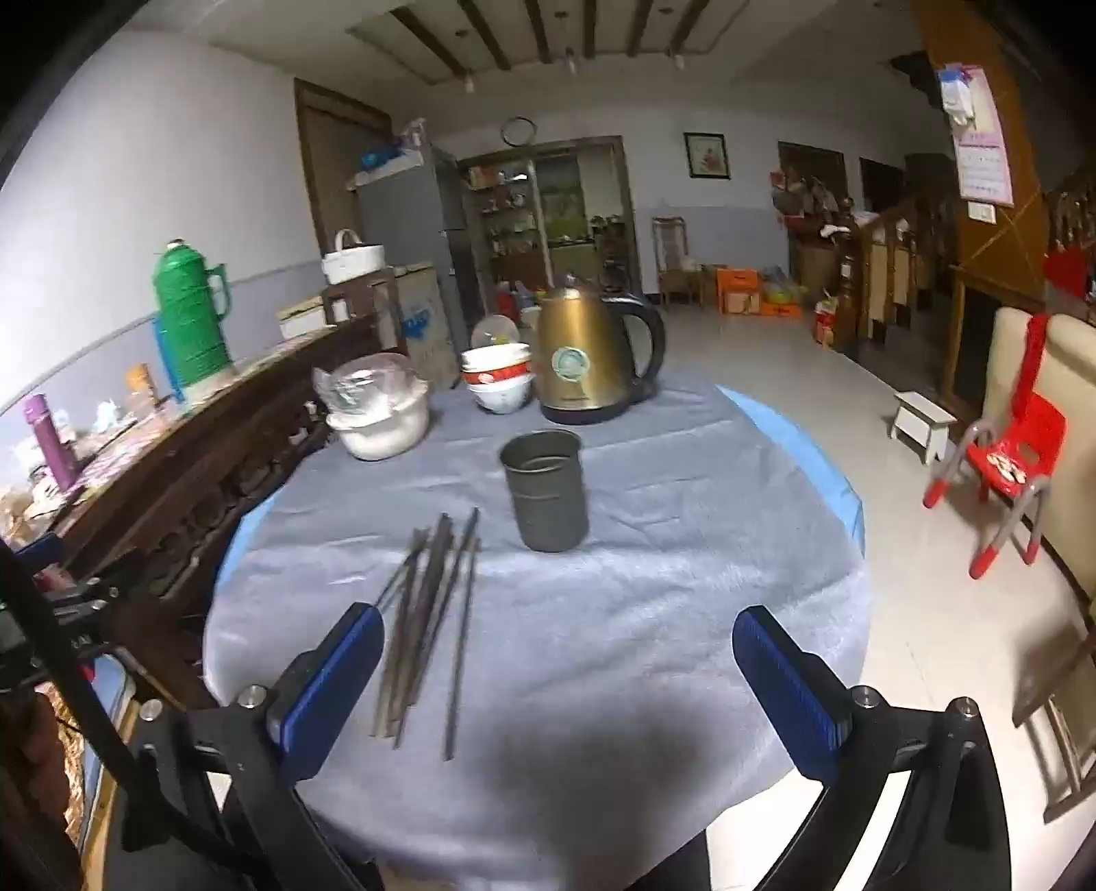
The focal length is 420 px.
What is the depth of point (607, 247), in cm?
429.0
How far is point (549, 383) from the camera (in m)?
0.583
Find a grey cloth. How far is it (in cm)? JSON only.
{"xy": [610, 728], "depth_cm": 24.5}
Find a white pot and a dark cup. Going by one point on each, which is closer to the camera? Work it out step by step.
White pot: pixel (344, 264), depth ≈ 141.6 cm
Dark cup: pixel (553, 521), depth ≈ 36.9 cm
Compare the depths: 36.9 < 141.6
Answer: dark cup
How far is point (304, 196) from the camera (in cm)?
185.8
